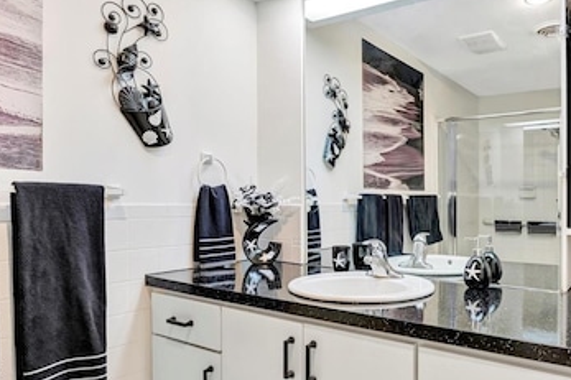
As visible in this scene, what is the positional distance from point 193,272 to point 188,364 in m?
0.39

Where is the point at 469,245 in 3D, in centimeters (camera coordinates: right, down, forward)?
(71, 21, 161)

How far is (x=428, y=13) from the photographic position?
178cm

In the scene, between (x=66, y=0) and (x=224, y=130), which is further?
(x=224, y=130)

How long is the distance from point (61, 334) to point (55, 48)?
93cm

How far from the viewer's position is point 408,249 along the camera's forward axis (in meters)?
1.79

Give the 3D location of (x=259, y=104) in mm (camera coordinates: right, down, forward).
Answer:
(-106, -411, 2270)

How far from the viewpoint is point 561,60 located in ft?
4.37

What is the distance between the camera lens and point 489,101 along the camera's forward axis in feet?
5.19

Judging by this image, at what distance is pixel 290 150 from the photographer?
2145 mm

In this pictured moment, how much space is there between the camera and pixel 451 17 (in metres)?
1.72

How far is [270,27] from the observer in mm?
2245

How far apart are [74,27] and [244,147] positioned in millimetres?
792

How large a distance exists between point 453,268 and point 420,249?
159mm

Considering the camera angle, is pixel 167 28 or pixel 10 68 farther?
pixel 167 28

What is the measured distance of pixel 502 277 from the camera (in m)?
1.46

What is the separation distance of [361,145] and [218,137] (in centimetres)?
64

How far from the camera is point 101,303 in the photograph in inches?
64.9

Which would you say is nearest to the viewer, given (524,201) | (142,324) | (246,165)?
(524,201)

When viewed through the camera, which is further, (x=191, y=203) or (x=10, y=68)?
(x=191, y=203)

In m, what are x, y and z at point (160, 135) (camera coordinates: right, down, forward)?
(-0.46, -0.21, 1.90)

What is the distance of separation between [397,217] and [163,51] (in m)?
1.16

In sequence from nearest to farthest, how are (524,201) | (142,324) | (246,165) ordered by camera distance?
(524,201) < (142,324) < (246,165)
